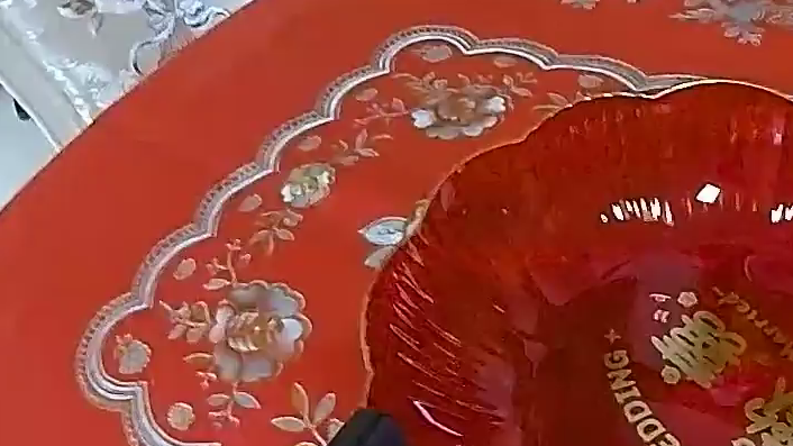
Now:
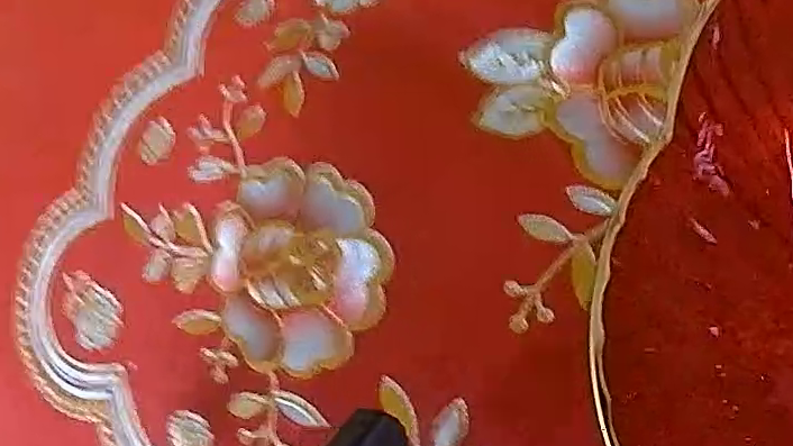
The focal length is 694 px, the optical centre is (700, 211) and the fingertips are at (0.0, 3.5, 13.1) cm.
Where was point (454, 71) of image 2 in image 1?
[356, 238]
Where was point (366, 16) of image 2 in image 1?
[312, 209]
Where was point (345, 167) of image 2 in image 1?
[291, 284]
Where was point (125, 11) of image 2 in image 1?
[168, 198]
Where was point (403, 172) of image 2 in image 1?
[323, 287]
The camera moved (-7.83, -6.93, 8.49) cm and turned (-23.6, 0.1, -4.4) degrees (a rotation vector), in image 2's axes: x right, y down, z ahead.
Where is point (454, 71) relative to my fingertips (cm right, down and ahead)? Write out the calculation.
Match in image 1: (356, 238)
Lens distortion: large, but it has little effect on this depth
Corrected for the turn = (356, 238) rotated by (23.6, -0.1, 4.4) degrees = (337, -91)
Shift in y = -91 − 71 = -162 px
Pixels from centre = -91 − 211 = -302 px
Depth = (focal length × move down − pixels from centre × move ahead) / shift = (694 × (-6.93) − (-302) × 8.49) / (-162) = (-4809.42 − (-2563.98)) / (-162) = -2245.44 / (-162) = 13.9 cm
Right of the camera ≈ -5.2 cm
Down from the camera ≈ -3.0 cm
Offset = (right, down, depth) − fingertips = (-5.2, -3.0, 13.9) − (0.0, 3.5, 13.1) = (-5.2, -6.5, 0.8) cm
Between the fingers? no
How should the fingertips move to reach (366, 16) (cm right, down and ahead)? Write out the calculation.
Match in image 1: (312, 209)
Lens distortion: too large to triangulate
Estimated depth ≈ 15.3 cm
Right of the camera ≈ -8.3 cm
Down from the camera ≈ -4.8 cm
Offset = (right, down, depth) − fingertips = (-8.3, -4.8, 15.3) − (0.0, 3.5, 13.1) = (-8.3, -8.3, 2.2) cm
Between the fingers? no
